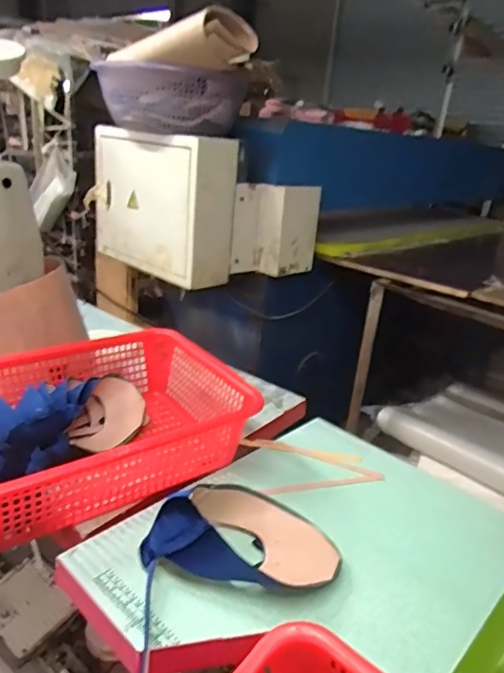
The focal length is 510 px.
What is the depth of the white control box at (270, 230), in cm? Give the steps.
Edges: (274, 185), (274, 277)
Physical span ≈ 25.6 cm
Span in the image = 277 − 185 = 92 px
Distance = focal length × physical span ÷ span in the image = 510 × 25.6 ÷ 92 = 141.9 cm
